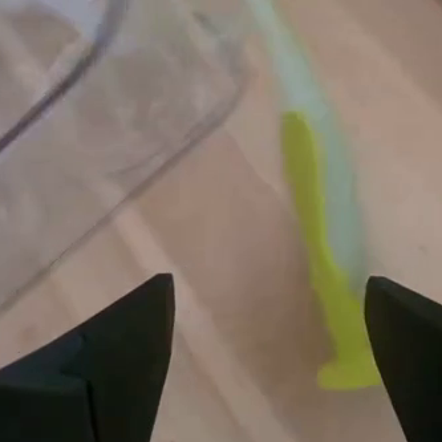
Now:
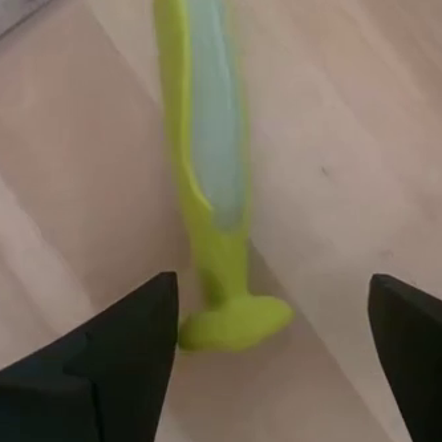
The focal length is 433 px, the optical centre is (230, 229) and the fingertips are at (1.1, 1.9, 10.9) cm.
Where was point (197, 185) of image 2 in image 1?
[330, 257]
